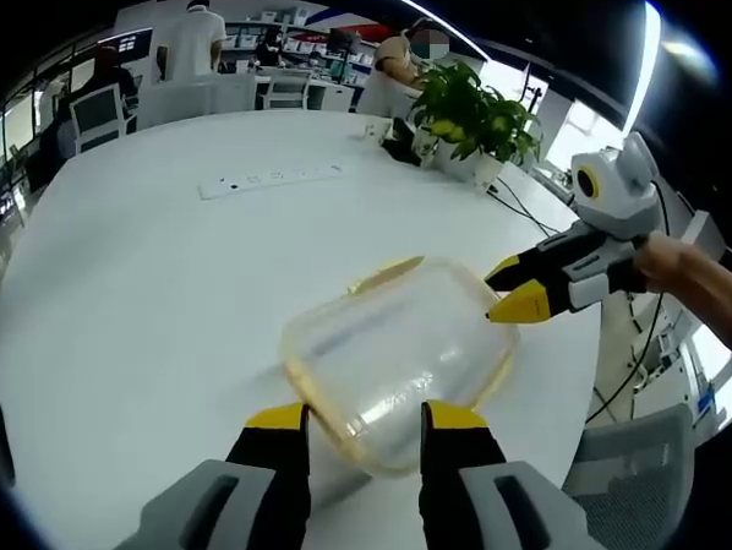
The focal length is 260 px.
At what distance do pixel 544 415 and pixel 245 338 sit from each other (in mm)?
320

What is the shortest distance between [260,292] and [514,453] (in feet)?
0.961

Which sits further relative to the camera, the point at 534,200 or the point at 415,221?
the point at 534,200

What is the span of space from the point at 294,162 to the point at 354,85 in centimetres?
446.5

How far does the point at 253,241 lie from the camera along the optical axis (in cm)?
27.5

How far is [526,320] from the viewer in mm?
156

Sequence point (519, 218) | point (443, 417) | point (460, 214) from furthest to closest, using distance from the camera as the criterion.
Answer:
1. point (519, 218)
2. point (460, 214)
3. point (443, 417)

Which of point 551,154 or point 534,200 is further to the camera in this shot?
point 551,154

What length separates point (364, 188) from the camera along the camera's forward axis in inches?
17.42

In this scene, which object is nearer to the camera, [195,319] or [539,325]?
[195,319]

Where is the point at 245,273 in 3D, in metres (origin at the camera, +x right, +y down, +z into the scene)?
(-0.121, -0.002, 0.241)

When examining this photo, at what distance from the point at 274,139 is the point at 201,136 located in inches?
7.76

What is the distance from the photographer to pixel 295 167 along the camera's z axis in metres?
0.438

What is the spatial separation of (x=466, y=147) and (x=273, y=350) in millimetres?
622

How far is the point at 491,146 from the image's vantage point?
0.560 m

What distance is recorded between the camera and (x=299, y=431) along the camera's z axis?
0.265ft

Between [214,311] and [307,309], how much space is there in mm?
87

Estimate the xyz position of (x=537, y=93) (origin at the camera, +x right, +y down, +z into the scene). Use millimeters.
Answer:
(1332, -1436, 1307)

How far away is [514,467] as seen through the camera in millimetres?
49

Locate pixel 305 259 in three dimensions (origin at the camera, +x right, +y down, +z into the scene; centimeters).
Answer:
(-6.6, -1.8, 27.8)

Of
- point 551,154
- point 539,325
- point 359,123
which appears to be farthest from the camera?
point 551,154

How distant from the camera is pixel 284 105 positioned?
8.067ft

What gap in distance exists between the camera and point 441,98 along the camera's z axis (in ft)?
1.730
